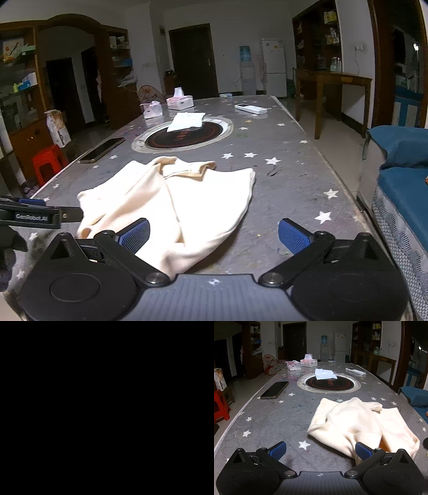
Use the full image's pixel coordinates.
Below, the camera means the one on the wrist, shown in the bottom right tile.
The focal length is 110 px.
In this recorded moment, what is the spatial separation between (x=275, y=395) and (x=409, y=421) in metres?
0.484

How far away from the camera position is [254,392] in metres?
2.039

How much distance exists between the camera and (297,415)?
287 mm

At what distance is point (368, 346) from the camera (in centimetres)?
342.2

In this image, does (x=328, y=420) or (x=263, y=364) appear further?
(x=263, y=364)

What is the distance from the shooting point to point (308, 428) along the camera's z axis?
0.809 ft

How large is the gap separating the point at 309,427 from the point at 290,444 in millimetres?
57

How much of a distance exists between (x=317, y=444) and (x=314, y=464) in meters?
0.047

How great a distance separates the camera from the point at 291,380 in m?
0.540

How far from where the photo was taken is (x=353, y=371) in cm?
69.5

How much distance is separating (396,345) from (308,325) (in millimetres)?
3633

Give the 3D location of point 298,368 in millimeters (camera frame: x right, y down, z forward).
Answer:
(-163, -289, 736)

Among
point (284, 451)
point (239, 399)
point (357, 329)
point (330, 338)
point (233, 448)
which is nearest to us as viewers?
point (284, 451)

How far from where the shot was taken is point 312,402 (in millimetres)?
349

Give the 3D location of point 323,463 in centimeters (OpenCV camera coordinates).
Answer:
(0.5, 9.8, 17.0)

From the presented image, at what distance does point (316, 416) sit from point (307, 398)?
0.409ft

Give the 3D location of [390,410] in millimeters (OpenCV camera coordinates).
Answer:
(224, 4, 295)

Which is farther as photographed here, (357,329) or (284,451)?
(357,329)

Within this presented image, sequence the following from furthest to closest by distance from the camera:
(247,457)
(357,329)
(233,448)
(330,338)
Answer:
(330,338), (357,329), (233,448), (247,457)

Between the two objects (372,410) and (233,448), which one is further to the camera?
(372,410)

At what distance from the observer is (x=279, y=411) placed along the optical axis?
1.007ft

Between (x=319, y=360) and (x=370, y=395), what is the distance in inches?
179.64

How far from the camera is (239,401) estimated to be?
173.0 cm
